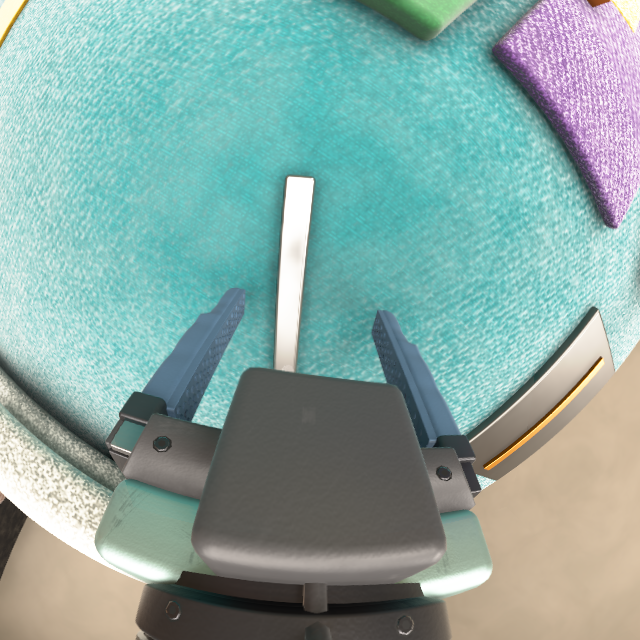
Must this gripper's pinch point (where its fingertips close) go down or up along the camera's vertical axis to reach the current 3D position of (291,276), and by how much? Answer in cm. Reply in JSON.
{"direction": "up", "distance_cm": 2.1}

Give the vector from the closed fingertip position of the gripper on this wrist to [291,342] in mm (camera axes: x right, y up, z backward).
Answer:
(-14, -21, -21)

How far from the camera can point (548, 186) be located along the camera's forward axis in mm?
138

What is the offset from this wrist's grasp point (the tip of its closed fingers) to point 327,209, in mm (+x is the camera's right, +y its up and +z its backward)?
(10, 60, 13)

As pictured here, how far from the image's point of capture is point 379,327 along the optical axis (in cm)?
15.7

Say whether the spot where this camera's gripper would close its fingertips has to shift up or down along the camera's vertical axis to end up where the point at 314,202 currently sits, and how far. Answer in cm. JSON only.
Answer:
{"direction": "up", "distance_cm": 6.4}

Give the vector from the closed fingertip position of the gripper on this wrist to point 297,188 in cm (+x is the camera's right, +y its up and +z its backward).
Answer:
(-0.7, 6.8, 2.6)

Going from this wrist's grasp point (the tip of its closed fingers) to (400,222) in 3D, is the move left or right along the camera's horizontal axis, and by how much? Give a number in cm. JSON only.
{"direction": "right", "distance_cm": 5.6}

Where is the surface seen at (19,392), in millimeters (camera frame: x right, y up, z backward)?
(-435, -105, -218)

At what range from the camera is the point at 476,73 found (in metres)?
0.106

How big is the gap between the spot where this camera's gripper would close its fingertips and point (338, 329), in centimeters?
3.4

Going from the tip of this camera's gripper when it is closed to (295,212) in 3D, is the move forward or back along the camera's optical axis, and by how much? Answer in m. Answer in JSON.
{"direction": "back", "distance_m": 0.020}

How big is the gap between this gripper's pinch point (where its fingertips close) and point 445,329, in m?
0.105

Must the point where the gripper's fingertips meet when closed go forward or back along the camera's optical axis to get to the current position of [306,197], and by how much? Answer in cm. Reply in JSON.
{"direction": "back", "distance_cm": 2.4}

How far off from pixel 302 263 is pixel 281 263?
0.042ft

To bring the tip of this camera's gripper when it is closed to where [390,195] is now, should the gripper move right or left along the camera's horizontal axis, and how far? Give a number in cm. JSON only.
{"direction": "right", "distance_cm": 4.8}

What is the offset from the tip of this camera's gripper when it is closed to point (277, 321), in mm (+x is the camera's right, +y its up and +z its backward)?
(-22, -6, -14)

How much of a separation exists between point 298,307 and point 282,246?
4.1 cm

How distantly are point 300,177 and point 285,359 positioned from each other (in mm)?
123

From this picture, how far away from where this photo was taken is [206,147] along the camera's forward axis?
0.135 meters
